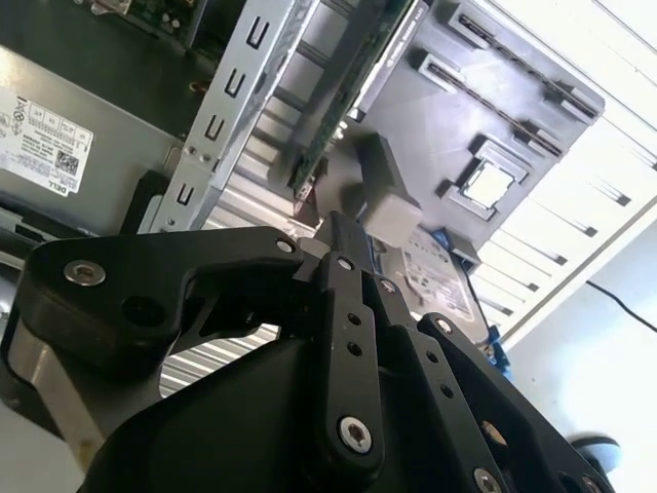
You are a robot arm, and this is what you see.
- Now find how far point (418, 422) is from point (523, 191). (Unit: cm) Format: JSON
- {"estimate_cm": 34.5}
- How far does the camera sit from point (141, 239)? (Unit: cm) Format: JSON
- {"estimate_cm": 8.6}
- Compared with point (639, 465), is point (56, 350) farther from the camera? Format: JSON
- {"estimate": false}
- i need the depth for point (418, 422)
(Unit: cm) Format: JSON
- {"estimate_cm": 7.6}
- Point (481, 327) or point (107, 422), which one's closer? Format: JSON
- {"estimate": "point (107, 422)"}
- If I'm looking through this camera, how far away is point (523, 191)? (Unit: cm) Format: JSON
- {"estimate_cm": 36.9}
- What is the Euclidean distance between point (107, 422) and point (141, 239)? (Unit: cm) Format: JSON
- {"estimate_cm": 3.8}
